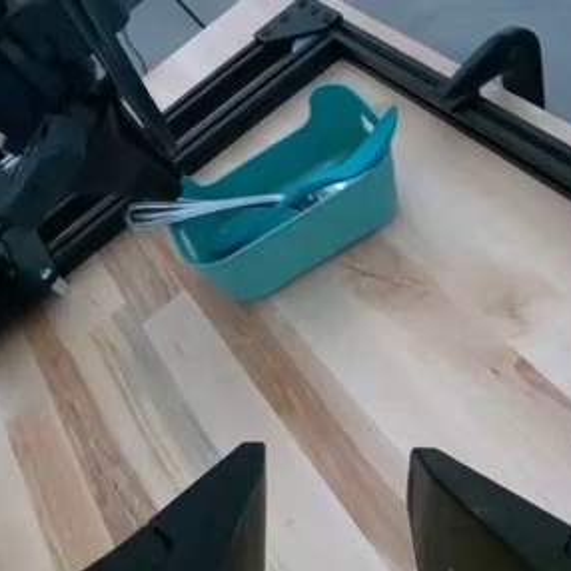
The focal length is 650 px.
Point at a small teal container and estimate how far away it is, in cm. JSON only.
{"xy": [254, 246], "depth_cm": 41.4}
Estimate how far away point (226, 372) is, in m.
0.44
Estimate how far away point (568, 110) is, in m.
1.54
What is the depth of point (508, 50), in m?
0.45
